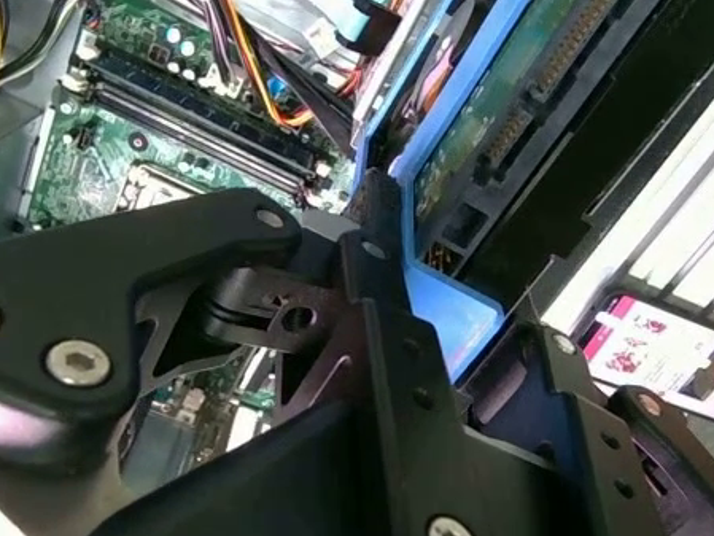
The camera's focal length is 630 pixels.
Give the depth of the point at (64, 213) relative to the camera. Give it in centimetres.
about 42.0 cm

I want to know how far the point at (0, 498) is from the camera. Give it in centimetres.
about 6.4 cm

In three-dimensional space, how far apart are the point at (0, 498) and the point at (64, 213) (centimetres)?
about 39.2 cm

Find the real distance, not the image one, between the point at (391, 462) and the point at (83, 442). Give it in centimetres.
about 3.3 cm

